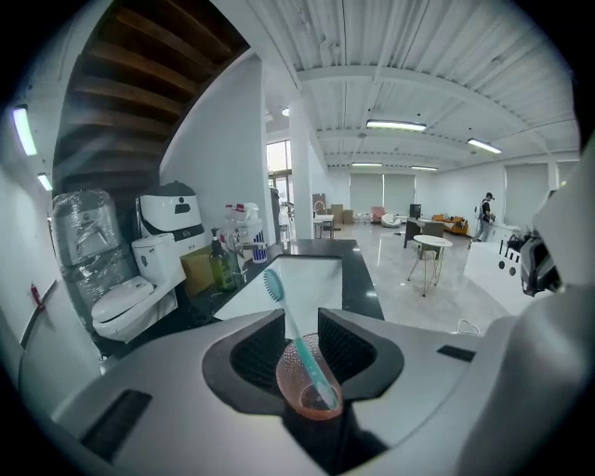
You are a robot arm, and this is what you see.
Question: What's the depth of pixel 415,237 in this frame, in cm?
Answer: 147.6 cm.

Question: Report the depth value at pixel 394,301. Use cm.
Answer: 139.3 cm.

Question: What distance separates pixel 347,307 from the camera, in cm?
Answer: 29.8 cm.

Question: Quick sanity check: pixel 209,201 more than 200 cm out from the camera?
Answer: No.

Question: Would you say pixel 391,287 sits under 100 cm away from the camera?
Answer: No.

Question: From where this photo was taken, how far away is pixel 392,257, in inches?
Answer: 98.6 in.

